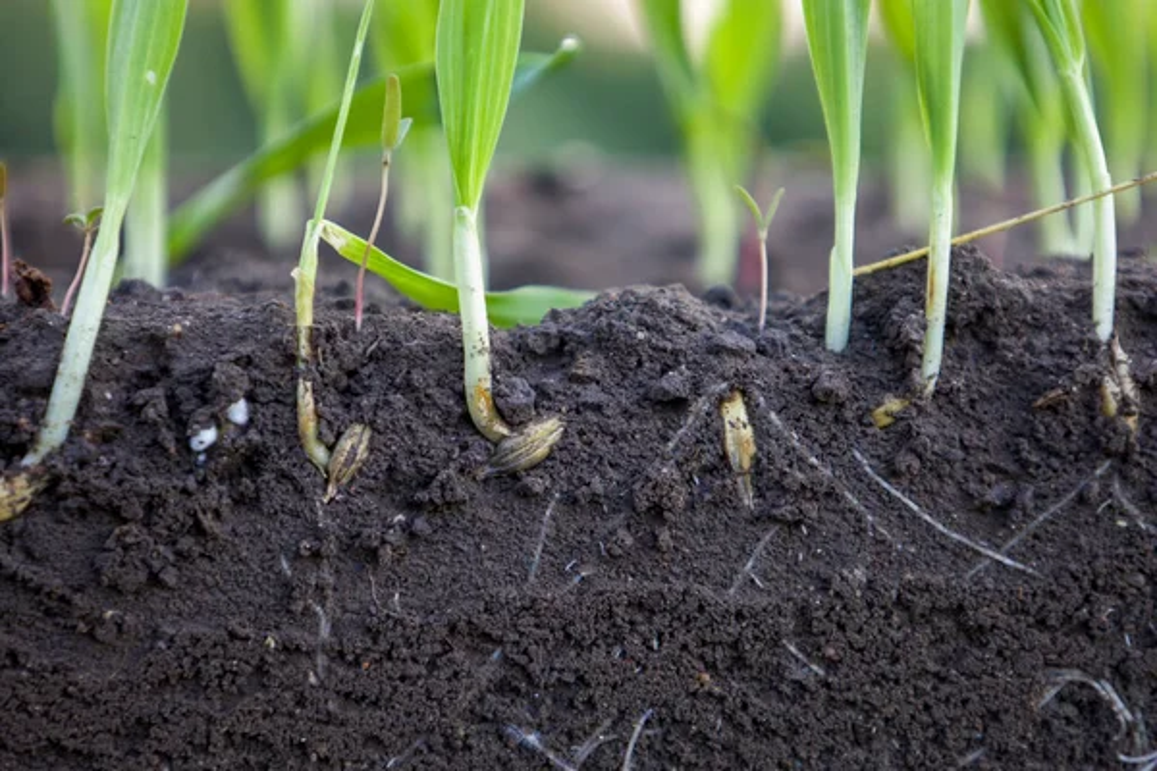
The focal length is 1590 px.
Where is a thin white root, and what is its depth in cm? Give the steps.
Location: (936, 523)
Edges: (853, 453), (1034, 575)
Size in pixels = √((1034 − 853)² + (575 − 453)²) = 218 px
True size ≈ 2.2 cm
Distance = focal length × true size ÷ size in pixels = 1590 × 2.2 ÷ 218 = 16.0 cm
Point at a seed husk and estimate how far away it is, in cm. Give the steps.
Location: (739, 444)
Edges: (731, 392), (749, 507)
Size in pixels = √((749 − 731)² + (507 − 392)²) = 116 px
True size ≈ 1.2 cm
Distance = focal length × true size ÷ size in pixels = 1590 × 1.2 ÷ 116 = 16.4 cm
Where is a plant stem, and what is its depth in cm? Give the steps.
Location: (1100, 205)
Edges: (1078, 70), (1111, 336)
Size in pixels = √((1111 − 1078)² + (336 − 70)²) = 268 px
True size ≈ 2.8 cm
Distance = focal length × true size ÷ size in pixels = 1590 × 2.8 ÷ 268 = 16.6 cm
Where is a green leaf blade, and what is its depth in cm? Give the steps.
Location: (448, 292)
Edges: (322, 238), (579, 305)
Size in pixels = √((579 − 322)² + (305 − 238)²) = 266 px
True size ≈ 2.9 cm
Distance = focal length × true size ÷ size in pixels = 1590 × 2.9 ÷ 266 = 17.3 cm
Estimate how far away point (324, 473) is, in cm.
15.5
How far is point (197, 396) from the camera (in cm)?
15.4
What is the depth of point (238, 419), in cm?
15.4
